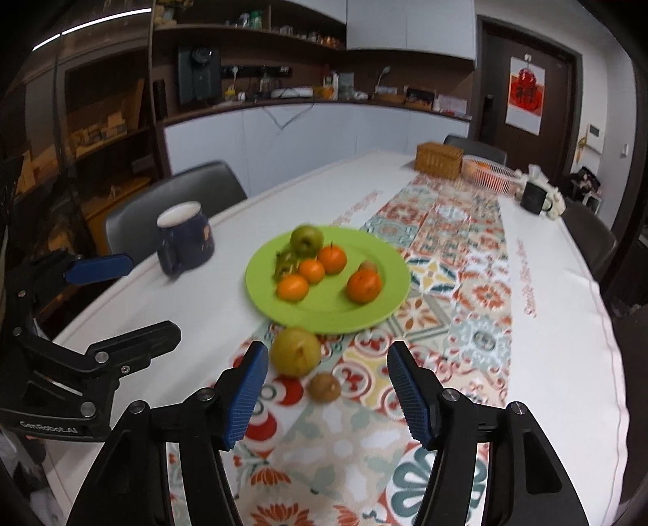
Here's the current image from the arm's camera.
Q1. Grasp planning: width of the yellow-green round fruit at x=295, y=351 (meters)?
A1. That'd be about 0.045 meters.

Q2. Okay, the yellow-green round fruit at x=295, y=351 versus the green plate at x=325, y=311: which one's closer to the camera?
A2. The yellow-green round fruit sits closer.

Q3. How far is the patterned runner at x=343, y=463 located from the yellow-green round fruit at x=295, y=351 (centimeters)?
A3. 10.9 centimeters

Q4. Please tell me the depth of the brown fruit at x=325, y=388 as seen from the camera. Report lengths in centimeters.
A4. Depth: 20.3 centimeters.

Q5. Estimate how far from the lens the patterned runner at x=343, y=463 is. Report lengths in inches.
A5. Roughly 6.6 inches from the viewpoint.

